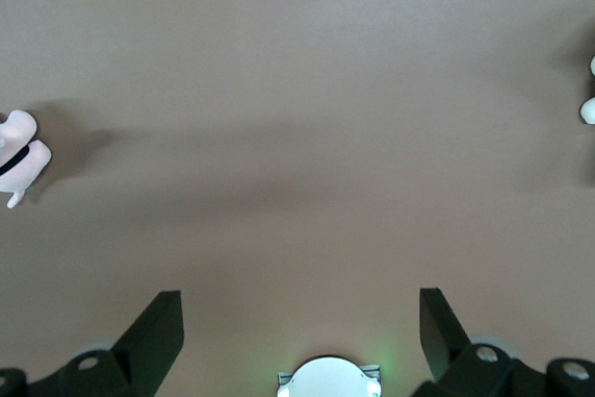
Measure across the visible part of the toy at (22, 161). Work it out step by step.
True span ≈ 13.6 cm
Opposite edges: (22, 110), (22, 197)
Apparent span = 197 - 110 = 87 px
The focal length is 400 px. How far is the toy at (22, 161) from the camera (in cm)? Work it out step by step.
Depth = focal length · true span / apparent span = 400 · 13.6 / 87 = 62.5 cm
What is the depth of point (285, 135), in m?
0.631
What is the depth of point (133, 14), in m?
0.585
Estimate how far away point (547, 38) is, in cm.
60.5
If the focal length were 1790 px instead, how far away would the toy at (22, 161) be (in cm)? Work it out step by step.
Depth = focal length · true span / apparent span = 1790 · 13.6 / 87 = 279.8 cm
